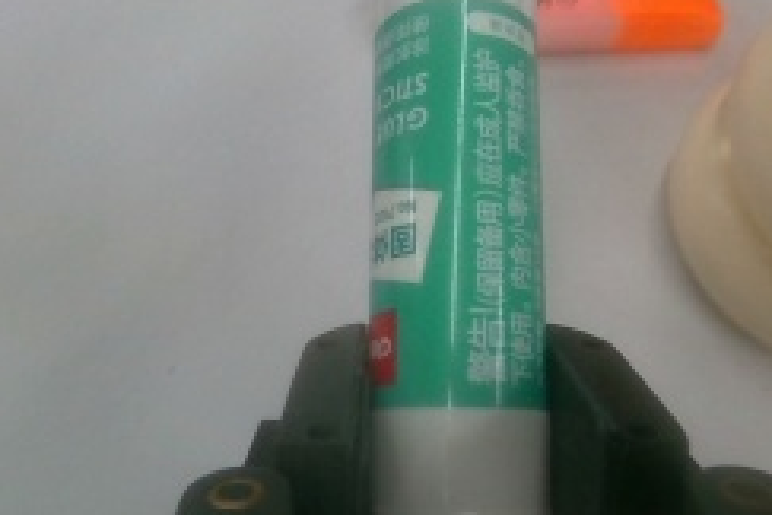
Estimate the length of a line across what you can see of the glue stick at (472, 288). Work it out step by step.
True size ≈ 2.2 cm
Opposite edges: (371, 290), (540, 287)
Apparent size = √((540 − 371)² + (290 − 287)²) = 169 px
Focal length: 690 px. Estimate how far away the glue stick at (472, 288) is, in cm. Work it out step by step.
Depth = focal length × true size ÷ apparent size = 690 × 2.2 ÷ 169 = 9.0 cm
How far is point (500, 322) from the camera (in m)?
0.087
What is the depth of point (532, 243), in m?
0.091
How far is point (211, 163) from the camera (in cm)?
20.9
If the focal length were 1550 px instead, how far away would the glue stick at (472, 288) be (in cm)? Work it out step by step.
Depth = focal length × true size ÷ apparent size = 1550 × 2.2 ÷ 169 = 20.2 cm
